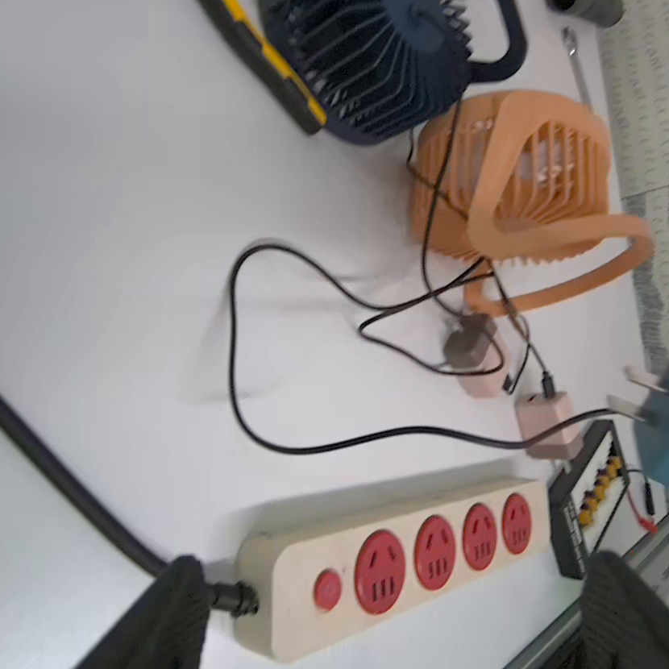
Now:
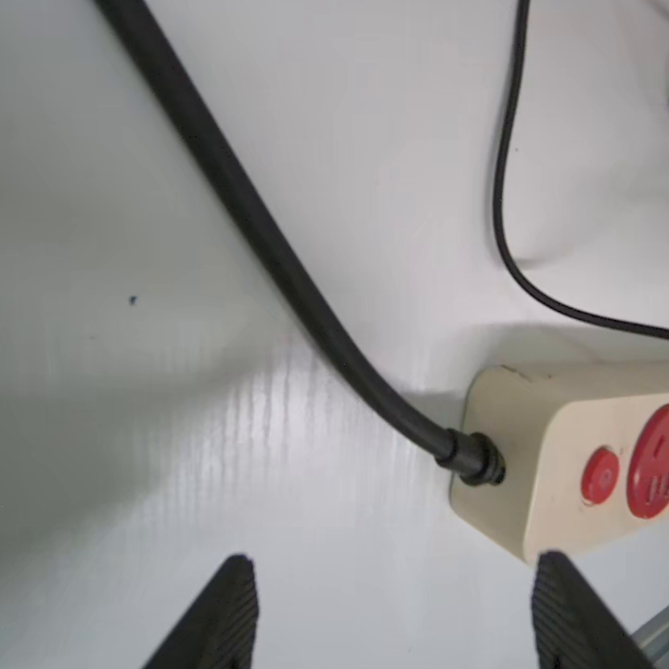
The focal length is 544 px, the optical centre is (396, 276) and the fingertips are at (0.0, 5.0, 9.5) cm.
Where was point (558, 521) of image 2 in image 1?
[300, 627]
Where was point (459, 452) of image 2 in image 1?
[221, 596]
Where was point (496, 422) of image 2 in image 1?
[251, 571]
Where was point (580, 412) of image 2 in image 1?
[301, 549]
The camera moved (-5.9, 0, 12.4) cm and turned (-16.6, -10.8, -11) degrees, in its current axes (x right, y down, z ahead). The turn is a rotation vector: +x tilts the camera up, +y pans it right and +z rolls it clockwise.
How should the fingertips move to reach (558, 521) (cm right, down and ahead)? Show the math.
Match in image 1: (300, 627)
Lens distortion: small
Corrected for the turn = (300, 627) rotated by (16.6, 10.8, 11) degrees = (367, 419)
Disparity in x = 367 − 558 = -191 px
Pixels from centre = 367 − 396 = -29 px
Depth = (focal length × move right − pixels from centre × move ahead) ÷ disparity = (544 × (-5.9) − (-29) × 12.4) ÷ (-191) = (-3209.6 − (-359.6)) ÷ (-191) = -2850 ÷ (-191) = 14.9 cm
Right of the camera ≈ 4.5 cm
Down from the camera ≈ 6.3 cm
From the fingertips = (right, down, depth) − fingertips = (4.5, 6.3, 14.9) − (0.0, 5.0, 9.5) = (4.5, 1.3, 5.4) cm
If I closed now, would that point be between the fingertips? no
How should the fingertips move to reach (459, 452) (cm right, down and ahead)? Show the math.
Match in image 1: (221, 596)
Lens distortion: small
Corrected for the turn = (221, 596) rotated by (16.6, 10.8, 11) degrees = (306, 378)
Disparity in x = 306 − 459 = -153 px
Pixels from centre = 306 − 396 = -90 px
Depth = (focal length × move right − pixels from centre × move ahead) ÷ disparity = (544 × (-5.9) − (-90) × 12.4) ÷ (-153) = (-3209.6 − (-1116)) ÷ (-153) = -2093.6 ÷ (-153) = 13.7 cm
Right of the camera ≈ 1.6 cm
Down from the camera ≈ 4.2 cm
From the fingertips = (right, down, depth) − fingertips = (1.6, 4.2, 13.7) − (0.0, 5.0, 9.5) = (1.6, -0.8, 4.2) cm
If I closed now, would that point be between the fingertips? no
